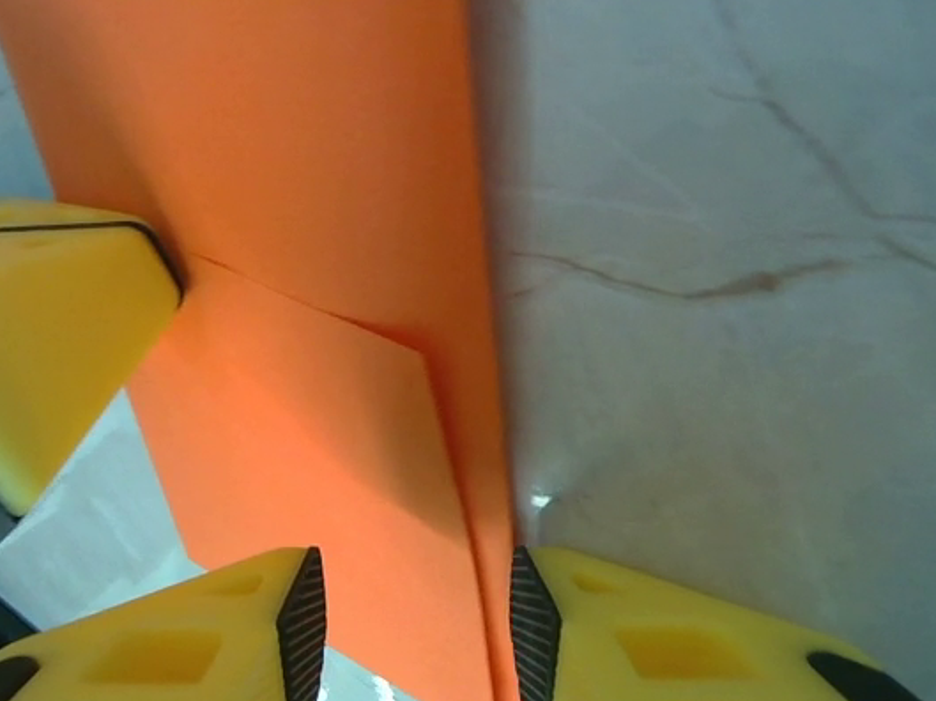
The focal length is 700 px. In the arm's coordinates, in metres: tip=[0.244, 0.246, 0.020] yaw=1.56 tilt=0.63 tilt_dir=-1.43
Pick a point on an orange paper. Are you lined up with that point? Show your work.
Orange paper: at (239, 64)
Going straight down, the gripper lands at: (455, 535)
Offset right in the picture ≈ -0.031 m
Offset up in the picture ≈ 0.062 m
Picture right, in the arm's axes = (cos(yaw), sin(yaw)) = (cos(1.56), sin(1.56)) = (0.011, 1.000)
Picture up, in the arm's axes = (-sin(yaw), cos(yaw)) = (-1.000, 0.011)
Move = offset right × picture right + offset up × picture up = -0.031 × (0.011, 1.000) + 0.062 × (-1.000, 0.011) = (-0.062, -0.030) m
Target = tip + move = (0.244, 0.246) + (-0.062, -0.030) = (0.182, 0.216) m
Distance to move = √((-0.062)² + (-0.030)²) = 0.069 m
Lined up (within 0.02 m)? 0.069 ≥ 0.02, so no
